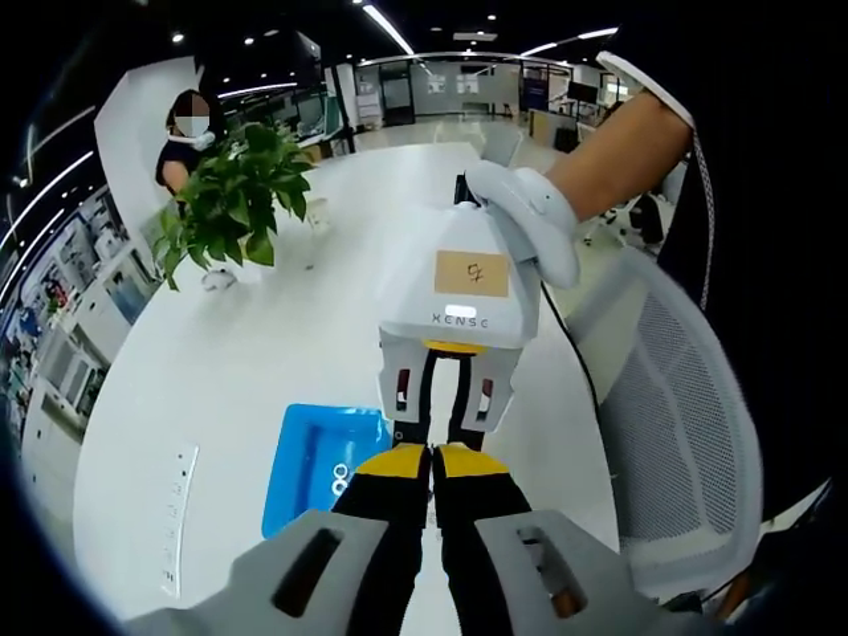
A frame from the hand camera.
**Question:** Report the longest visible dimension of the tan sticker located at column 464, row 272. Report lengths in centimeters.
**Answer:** 2.5 centimeters.

